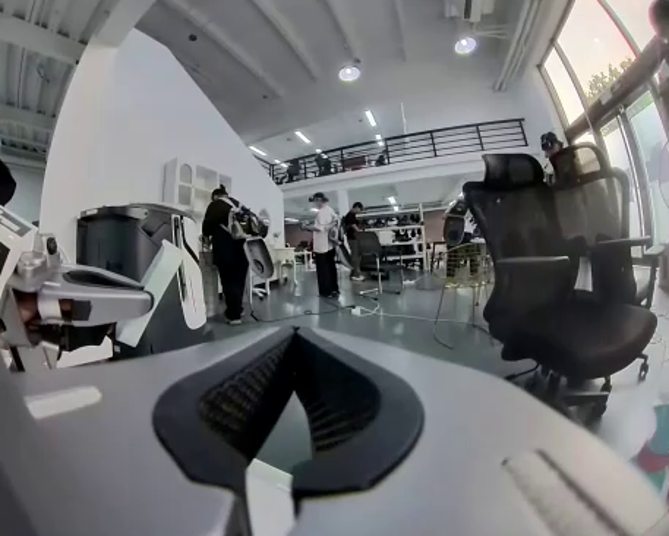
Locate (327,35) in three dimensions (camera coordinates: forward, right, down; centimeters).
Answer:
(355.3, 6.7, -551.5)

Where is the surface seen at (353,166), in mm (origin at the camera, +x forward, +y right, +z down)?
(5829, 605, -2835)

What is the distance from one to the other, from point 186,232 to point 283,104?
21.454 feet

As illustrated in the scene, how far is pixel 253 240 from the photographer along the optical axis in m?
2.045

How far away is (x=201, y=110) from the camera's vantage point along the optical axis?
227.7 centimetres

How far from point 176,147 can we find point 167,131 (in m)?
0.234

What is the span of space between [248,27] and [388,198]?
586.9 centimetres

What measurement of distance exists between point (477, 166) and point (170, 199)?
596.7 centimetres

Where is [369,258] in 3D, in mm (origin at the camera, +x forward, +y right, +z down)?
(3148, 495, -127)

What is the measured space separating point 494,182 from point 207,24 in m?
5.936

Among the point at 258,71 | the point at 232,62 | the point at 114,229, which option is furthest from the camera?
the point at 258,71

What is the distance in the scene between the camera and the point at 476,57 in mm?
3620

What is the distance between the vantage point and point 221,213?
78.01 inches

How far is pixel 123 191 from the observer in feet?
4.965

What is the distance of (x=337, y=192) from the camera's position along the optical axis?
568.4cm

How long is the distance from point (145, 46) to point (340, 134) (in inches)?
257.54

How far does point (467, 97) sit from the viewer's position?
438.7 cm

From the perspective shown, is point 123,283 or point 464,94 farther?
point 464,94

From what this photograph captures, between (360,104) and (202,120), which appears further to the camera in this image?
(360,104)

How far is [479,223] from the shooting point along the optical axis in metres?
0.856

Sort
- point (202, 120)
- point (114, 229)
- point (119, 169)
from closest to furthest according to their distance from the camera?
point (114, 229) < point (119, 169) < point (202, 120)

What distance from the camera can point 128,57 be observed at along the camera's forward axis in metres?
1.057

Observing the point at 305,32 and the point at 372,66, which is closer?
the point at 305,32
